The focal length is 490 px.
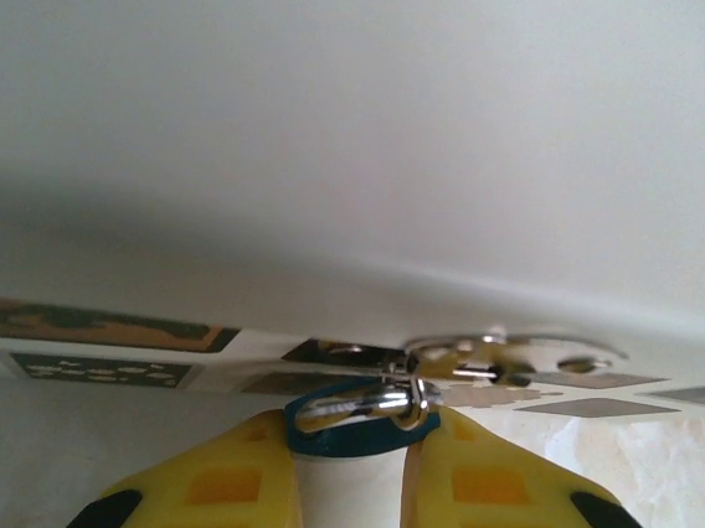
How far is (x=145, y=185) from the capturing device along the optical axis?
3.9 centimetres

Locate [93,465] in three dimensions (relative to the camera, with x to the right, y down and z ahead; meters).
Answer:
(-0.048, 0.038, 0.090)

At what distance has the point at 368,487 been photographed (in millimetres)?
110

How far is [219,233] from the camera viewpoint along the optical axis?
4.1 cm

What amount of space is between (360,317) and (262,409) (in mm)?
60

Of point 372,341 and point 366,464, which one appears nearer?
point 372,341

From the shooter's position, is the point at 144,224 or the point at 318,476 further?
the point at 318,476

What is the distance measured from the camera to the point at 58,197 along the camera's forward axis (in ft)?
0.12

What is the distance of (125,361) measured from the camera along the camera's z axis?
3.04 inches

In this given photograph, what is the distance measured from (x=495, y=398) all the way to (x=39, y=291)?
0.311 ft

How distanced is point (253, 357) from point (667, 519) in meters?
0.15

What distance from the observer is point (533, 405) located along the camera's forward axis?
0.405ft

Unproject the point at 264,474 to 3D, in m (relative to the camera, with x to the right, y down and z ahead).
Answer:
(-0.013, 0.031, 0.071)

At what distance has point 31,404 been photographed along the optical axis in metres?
0.09

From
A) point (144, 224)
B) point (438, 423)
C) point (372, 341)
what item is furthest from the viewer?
point (438, 423)

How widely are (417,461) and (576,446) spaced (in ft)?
0.29

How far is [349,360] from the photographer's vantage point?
7.2 centimetres

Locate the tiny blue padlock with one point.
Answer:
(360, 443)
